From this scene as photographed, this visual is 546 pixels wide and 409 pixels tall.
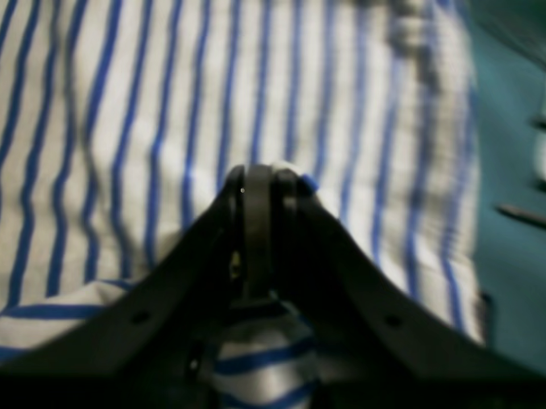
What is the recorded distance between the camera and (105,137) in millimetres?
162

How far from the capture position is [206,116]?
165mm

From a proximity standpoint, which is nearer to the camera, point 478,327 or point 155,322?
point 155,322

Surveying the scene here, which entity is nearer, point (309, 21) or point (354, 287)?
point (354, 287)

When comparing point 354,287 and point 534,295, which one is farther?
point 534,295

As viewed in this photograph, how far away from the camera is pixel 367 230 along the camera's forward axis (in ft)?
0.497

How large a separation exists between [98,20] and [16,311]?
0.163m

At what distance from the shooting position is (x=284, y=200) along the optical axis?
0.096m

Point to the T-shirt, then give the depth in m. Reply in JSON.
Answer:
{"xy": [131, 142], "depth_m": 0.161}

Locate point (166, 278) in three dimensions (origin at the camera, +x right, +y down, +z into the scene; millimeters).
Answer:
(-23, 16, 68)

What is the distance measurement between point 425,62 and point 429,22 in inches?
0.95

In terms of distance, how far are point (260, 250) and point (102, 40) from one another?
16.2 centimetres

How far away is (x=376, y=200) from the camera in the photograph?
155 millimetres

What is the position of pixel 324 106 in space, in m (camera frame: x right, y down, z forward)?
(0.027, -0.052, 0.166)

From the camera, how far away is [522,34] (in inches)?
6.93

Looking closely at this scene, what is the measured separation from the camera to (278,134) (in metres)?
0.163

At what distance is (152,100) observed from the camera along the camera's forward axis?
0.551 ft

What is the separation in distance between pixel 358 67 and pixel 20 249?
0.201 meters
